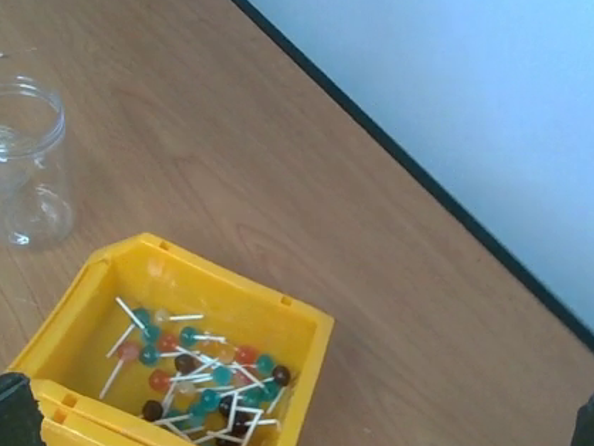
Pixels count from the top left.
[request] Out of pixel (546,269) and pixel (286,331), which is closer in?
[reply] pixel (286,331)
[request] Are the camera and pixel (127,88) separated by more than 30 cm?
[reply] yes
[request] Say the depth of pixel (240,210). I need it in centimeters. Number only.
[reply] 50.3
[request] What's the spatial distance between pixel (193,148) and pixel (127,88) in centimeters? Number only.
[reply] 10.0
